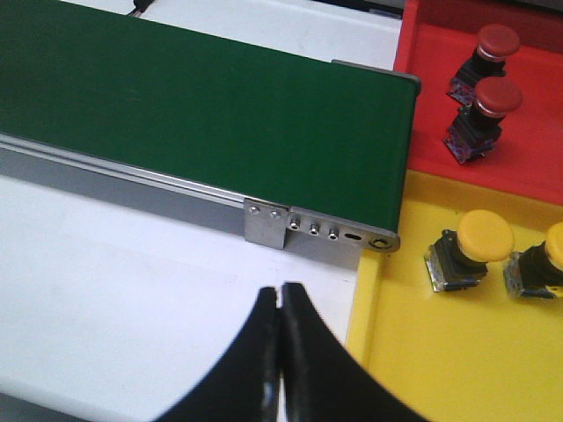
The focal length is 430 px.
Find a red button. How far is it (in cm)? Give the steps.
Pixel: (499, 40)
Opposite edges: (478, 40), (519, 40)
Apparent span = 519 - 478 = 41 px
Actual span ≈ 3.5 cm
Distance from the camera = focal length · actual span / apparent span = 430 · 3.5 / 41 = 36.7 cm
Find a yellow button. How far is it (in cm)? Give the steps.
Pixel: (486, 237)
Opposite edges: (457, 236), (513, 236)
Apparent span = 513 - 457 = 56 px
Actual span ≈ 3.6 cm
Distance from the camera = focal length · actual span / apparent span = 430 · 3.6 / 56 = 27.6 cm
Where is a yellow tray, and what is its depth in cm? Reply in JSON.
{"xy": [473, 353], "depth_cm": 32.2}
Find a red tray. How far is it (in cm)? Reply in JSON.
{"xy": [438, 39], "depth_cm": 49.5}
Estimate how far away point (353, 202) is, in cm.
30.4
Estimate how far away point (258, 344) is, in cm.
8.3
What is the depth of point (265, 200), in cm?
30.3
